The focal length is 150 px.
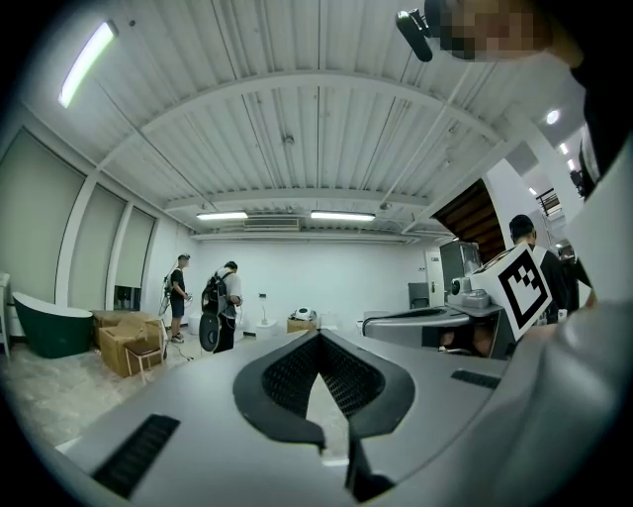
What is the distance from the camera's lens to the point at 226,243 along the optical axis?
12.468ft

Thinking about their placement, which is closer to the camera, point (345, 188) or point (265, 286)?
point (345, 188)

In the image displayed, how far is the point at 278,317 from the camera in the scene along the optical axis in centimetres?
341.8

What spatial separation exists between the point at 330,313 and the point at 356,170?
9.462 feet

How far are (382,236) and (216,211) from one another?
148.96 inches

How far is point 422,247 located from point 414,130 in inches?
139.17

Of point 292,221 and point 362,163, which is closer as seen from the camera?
point 362,163

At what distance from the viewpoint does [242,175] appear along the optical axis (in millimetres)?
2057

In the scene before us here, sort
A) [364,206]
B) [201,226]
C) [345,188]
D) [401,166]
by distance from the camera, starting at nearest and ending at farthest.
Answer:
[401,166] < [345,188] < [364,206] < [201,226]

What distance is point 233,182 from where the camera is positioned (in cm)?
219.0

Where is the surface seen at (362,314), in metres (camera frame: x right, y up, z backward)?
(1.147, -1.431, -3.450)

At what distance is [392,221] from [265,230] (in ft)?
9.773

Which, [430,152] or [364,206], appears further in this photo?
[364,206]

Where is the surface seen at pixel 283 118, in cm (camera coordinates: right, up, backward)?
(-34.3, 146.5, -124.3)

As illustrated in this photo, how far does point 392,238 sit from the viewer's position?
345.1cm

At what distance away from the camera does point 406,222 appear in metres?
3.249

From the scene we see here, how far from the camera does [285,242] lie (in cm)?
383.0

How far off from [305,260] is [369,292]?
1.796 meters

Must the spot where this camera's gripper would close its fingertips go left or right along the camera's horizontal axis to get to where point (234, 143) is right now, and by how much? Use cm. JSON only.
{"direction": "left", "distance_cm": 101.1}

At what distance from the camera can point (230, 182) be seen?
7.149ft

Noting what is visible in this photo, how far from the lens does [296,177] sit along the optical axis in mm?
2181

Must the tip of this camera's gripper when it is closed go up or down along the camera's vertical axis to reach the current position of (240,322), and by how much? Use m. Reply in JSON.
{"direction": "down", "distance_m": 1.463}

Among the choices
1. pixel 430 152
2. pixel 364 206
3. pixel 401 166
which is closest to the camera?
pixel 430 152

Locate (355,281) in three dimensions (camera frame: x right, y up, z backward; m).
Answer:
(0.991, -0.639, -3.627)

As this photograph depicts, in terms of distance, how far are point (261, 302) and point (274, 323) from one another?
2.249 feet

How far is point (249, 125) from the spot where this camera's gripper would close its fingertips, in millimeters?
2040

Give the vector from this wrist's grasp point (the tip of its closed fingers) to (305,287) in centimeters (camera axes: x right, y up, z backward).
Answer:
(-26.4, -71.5, -347.2)
